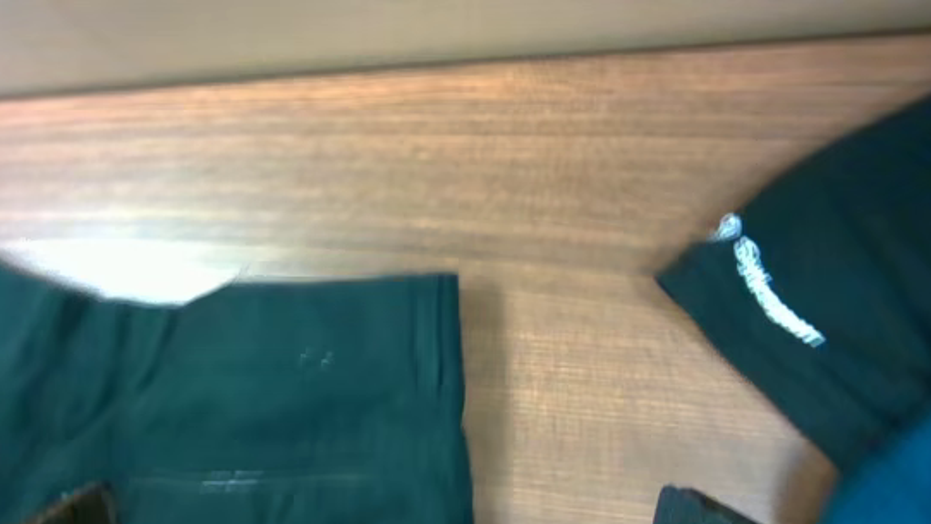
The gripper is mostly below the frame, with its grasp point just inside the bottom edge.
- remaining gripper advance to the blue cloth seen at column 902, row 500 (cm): 8.1
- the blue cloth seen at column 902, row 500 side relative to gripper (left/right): right
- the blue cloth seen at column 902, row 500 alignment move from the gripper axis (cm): 18.1 to the right; 7.4 down
